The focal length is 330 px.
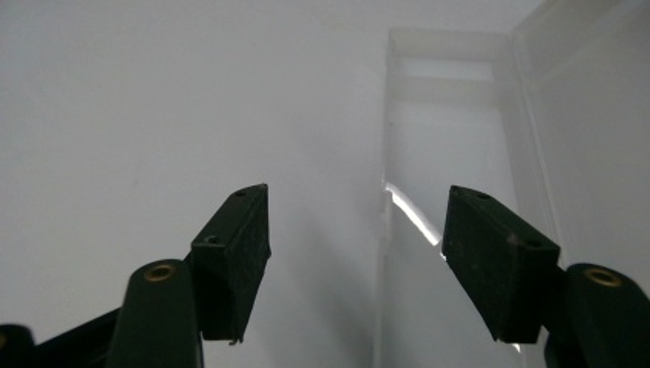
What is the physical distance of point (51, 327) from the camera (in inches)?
5.60

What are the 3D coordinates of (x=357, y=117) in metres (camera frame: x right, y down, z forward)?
(0.020, -0.040, 0.195)

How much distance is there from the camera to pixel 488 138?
7.29 inches

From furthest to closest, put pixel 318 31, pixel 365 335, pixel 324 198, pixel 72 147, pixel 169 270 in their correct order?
pixel 318 31
pixel 72 147
pixel 324 198
pixel 365 335
pixel 169 270

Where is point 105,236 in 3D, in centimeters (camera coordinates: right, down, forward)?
(-10.7, 2.5, 16.2)

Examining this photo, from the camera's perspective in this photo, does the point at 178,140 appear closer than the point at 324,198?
No

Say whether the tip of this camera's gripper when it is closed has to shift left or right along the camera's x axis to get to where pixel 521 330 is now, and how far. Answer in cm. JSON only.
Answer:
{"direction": "right", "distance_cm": 3.5}

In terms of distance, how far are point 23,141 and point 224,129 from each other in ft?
0.389

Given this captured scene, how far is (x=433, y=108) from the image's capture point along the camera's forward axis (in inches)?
7.76

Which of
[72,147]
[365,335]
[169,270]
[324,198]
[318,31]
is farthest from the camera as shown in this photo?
[318,31]

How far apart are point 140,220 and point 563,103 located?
0.246 m

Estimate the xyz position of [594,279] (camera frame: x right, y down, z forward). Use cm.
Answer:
(5.3, 1.9, 6.5)

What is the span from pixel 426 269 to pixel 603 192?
0.336ft

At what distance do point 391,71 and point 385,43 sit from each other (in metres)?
0.028

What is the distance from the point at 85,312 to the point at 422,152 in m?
0.179

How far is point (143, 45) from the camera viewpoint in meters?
0.235

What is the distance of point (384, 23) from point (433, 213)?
0.494 feet

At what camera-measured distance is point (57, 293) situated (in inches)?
5.87

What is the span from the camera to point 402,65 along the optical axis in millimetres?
216

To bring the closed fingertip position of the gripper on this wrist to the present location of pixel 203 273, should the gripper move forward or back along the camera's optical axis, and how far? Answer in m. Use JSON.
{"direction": "back", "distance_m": 0.043}

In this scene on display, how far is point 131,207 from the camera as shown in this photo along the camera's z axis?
0.170 metres

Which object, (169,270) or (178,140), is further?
(178,140)

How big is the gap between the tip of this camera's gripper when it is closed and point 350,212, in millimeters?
53

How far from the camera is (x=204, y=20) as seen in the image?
0.810 ft

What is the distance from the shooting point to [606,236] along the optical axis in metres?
0.156

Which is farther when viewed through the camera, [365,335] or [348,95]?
[348,95]

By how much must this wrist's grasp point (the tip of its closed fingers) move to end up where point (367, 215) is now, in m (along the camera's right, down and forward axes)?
(0.012, 0.007, 0.052)
